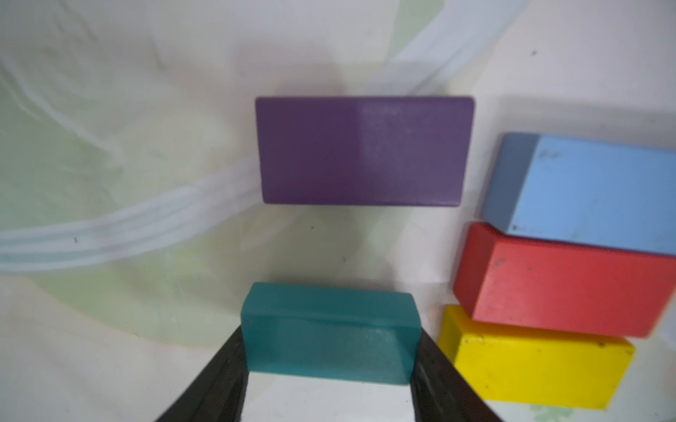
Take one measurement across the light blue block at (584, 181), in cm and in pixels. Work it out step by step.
True size: about 2.9 cm
Edge pixels: (577, 243), (590, 141)
Size in the image = sqrt((590 - 577)^2 + (243 - 141)^2) = 103 px
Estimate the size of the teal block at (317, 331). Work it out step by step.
True size: about 6.0 cm
Edge pixels: (241, 325), (419, 340)
Size in the image = sqrt((419 - 241)^2 + (340 - 325)^2) = 179 px
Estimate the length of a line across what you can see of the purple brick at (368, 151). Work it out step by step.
True size: about 6.0 cm
Edge pixels: (259, 151), (467, 151)
Size in the image = 467 - 259 = 208 px
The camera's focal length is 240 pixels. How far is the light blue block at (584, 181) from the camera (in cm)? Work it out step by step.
Depth = focal length * true size / size in the image = 240 * 2.9 / 103 = 6.8 cm
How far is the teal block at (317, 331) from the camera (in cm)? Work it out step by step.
Depth = focal length * true size / size in the image = 240 * 6.0 / 179 = 8.0 cm
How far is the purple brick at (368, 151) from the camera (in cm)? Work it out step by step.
Depth = focal length * true size / size in the image = 240 * 6.0 / 208 = 6.9 cm
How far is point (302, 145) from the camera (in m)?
0.069
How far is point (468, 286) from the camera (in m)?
0.085
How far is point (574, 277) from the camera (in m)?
0.076
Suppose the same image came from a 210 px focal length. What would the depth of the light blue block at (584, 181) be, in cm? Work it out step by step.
Depth = focal length * true size / size in the image = 210 * 2.9 / 103 = 5.9 cm
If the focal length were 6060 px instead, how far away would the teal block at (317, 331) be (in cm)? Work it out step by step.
Depth = focal length * true size / size in the image = 6060 * 6.0 / 179 = 203.1 cm
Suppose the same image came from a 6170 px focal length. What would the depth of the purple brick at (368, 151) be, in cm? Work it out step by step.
Depth = focal length * true size / size in the image = 6170 * 6.0 / 208 = 178.0 cm
